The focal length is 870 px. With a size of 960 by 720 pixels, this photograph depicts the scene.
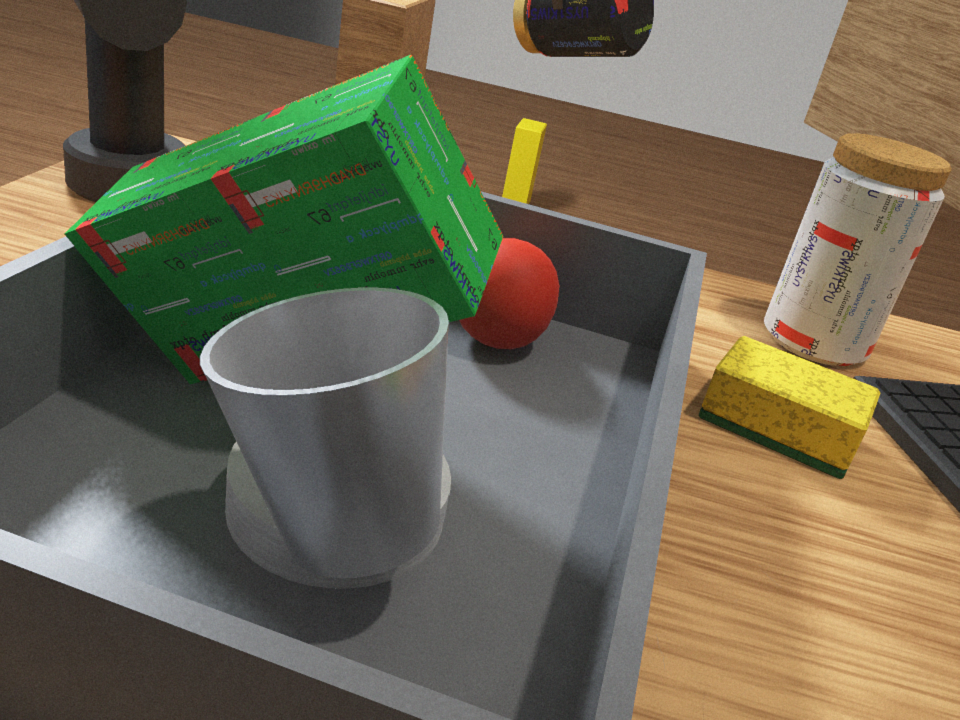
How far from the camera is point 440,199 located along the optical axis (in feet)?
1.215

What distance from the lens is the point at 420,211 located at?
13.86 inches

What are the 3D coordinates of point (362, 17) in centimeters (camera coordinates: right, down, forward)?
(-22.4, -65.2, 164.9)

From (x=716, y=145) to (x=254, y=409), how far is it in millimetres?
4728

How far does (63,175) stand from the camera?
2.187 ft

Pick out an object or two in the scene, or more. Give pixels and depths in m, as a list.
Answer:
- sponge [790,405]: 0.491 m
- box [295,214]: 0.365 m

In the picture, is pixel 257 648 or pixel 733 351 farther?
pixel 733 351

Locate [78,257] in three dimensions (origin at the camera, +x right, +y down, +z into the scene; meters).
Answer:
(-0.192, -0.049, 0.414)

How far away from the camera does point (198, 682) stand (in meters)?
0.241

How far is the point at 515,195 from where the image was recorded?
318.0 centimetres

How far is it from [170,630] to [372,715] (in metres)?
0.059

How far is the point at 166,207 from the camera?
0.378m

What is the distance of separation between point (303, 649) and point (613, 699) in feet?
0.280

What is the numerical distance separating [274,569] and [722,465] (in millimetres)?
257

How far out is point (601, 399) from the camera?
0.516 meters

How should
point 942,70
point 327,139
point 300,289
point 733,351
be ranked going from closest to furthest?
point 327,139
point 300,289
point 733,351
point 942,70

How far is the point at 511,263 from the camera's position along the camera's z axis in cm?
50.8

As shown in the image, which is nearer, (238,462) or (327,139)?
(327,139)
